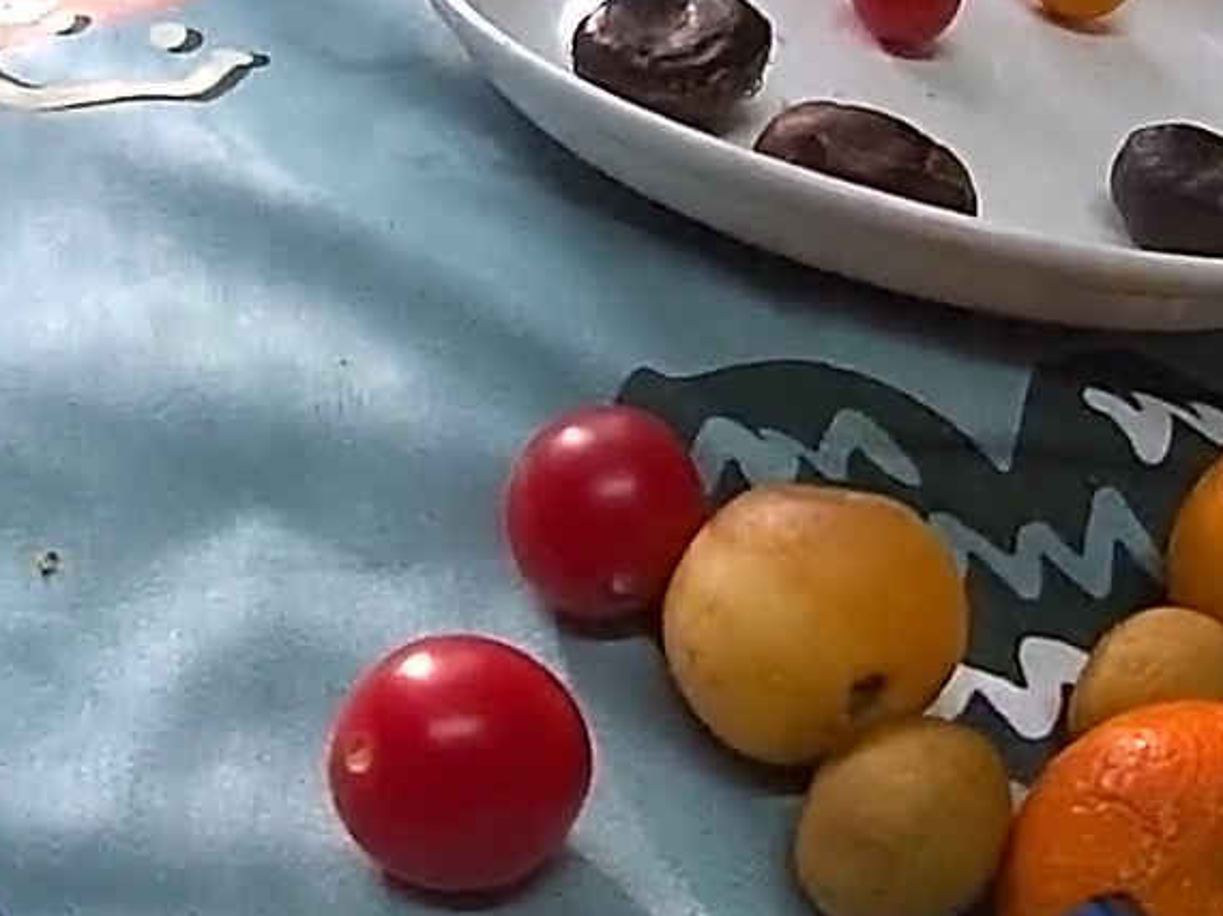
1. Work out the camera-relative left/right, up/down and forward/back move that takes the red cherry tomato located at x=462, y=743 to the spot where the yellow fruit located at x=807, y=616 is. Give it in cm.
4.2 to the right / 1.3 up / 1.4 forward
2. Is the red cherry tomato located at x=462, y=743 too wide relative to a 1.2 centimetres gripper opening? True or false?
True.
